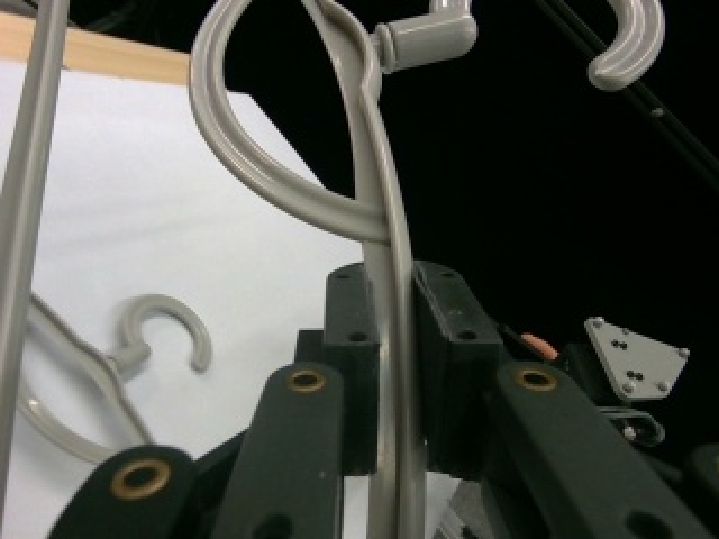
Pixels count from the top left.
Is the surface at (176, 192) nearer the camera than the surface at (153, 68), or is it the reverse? The surface at (176, 192)
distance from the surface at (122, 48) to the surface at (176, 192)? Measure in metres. 0.233 metres
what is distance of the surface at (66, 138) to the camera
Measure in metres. 0.373 metres
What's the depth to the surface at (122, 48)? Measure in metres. 0.533 metres
